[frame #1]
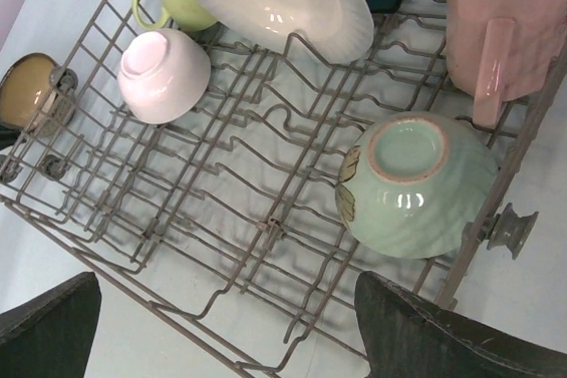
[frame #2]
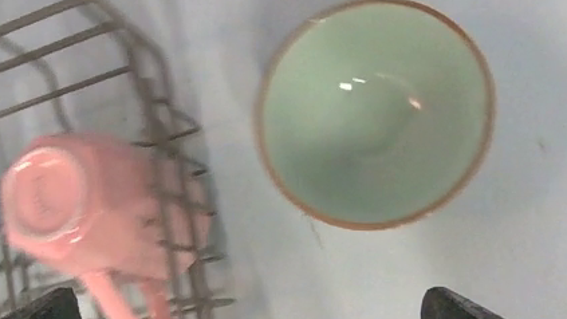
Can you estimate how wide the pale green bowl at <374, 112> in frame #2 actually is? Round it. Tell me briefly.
About 12 centimeters.
